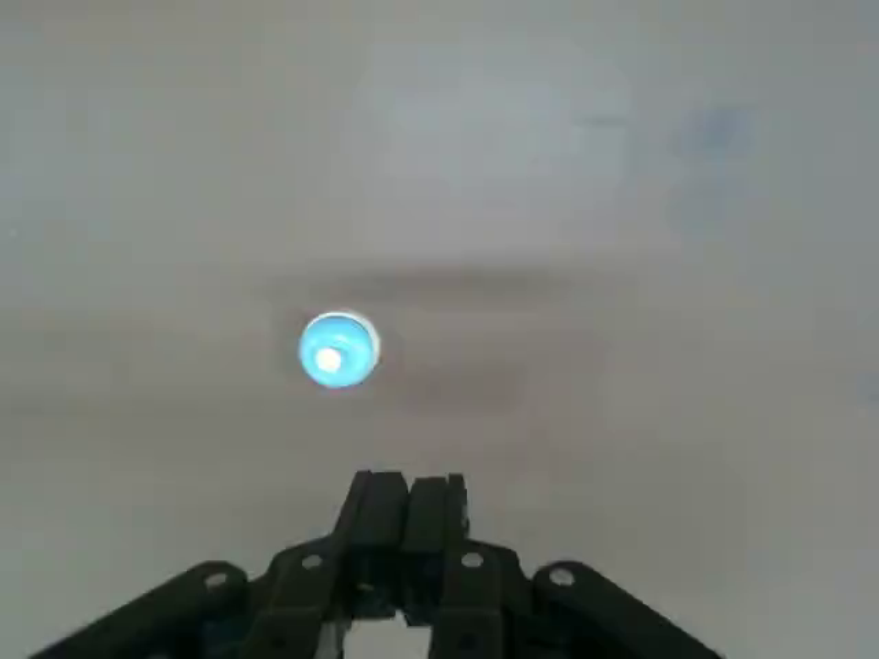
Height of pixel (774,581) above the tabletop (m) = 0.000
